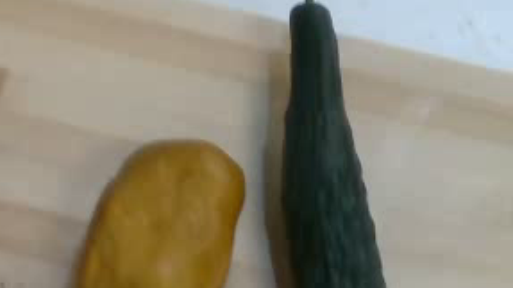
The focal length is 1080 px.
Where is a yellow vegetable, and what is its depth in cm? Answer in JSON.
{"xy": [161, 237], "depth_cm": 40.6}
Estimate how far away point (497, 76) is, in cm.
51.8
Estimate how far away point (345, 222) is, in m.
0.432
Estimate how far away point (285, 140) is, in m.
0.465
